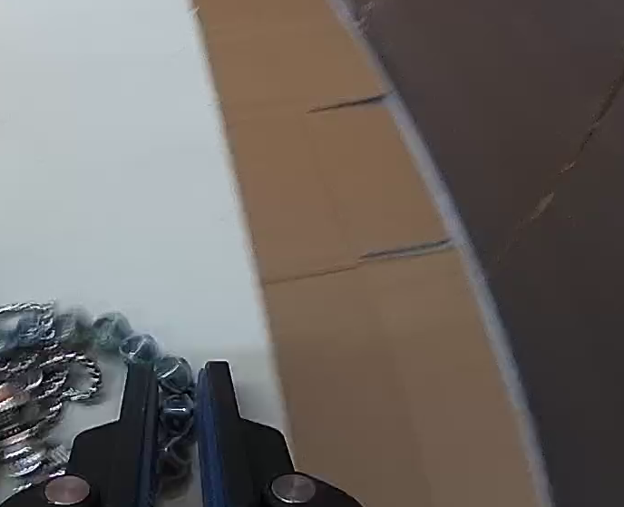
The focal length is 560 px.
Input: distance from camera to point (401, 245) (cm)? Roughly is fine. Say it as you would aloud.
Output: sixty-nine centimetres
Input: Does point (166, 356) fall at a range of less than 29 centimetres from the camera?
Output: yes
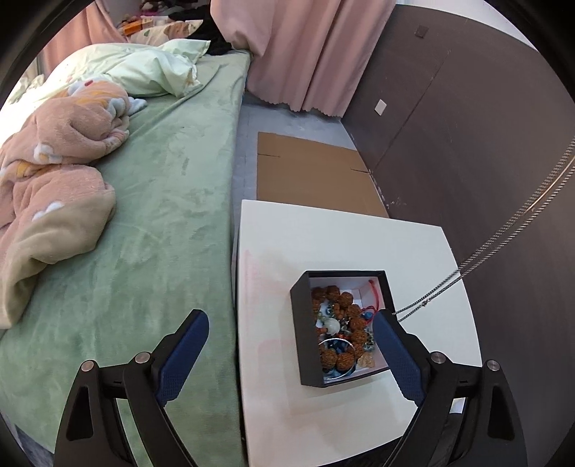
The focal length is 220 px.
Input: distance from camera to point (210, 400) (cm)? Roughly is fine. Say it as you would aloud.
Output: eighteen centimetres
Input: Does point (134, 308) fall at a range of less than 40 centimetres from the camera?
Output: yes
